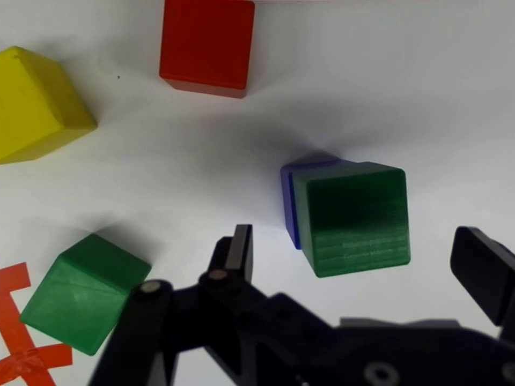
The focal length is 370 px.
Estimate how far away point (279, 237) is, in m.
0.281
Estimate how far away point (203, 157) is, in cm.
26.6
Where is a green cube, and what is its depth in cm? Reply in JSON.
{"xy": [359, 225], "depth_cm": 17.9}
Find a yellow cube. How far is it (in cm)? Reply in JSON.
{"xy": [11, 108], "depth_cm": 20.2}
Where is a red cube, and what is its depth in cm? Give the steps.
Location: (206, 43)
Edge pixels: (161, 42), (250, 49)
Size in pixels = √((250 - 161)² + (49 - 42)²) = 89 px
Actual size ≈ 5.0 cm
Depth = focal length × actual size / size in pixels = 370 × 5.0 / 89 = 20.8 cm
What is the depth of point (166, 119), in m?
0.259
